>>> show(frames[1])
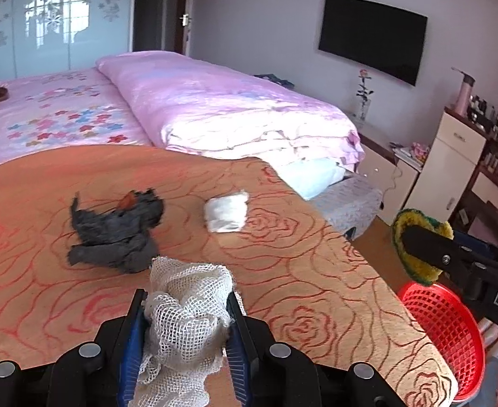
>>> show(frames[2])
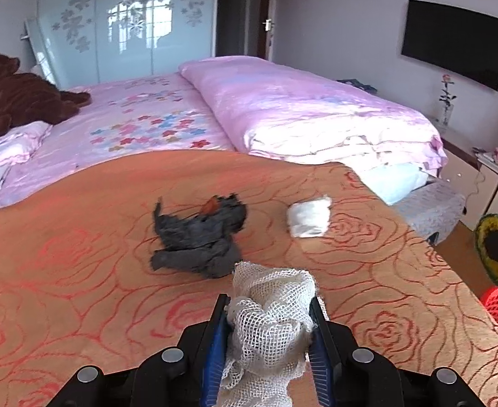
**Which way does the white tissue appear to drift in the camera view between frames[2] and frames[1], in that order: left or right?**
left

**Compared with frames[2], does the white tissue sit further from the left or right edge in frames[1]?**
right

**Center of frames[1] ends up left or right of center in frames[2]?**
right

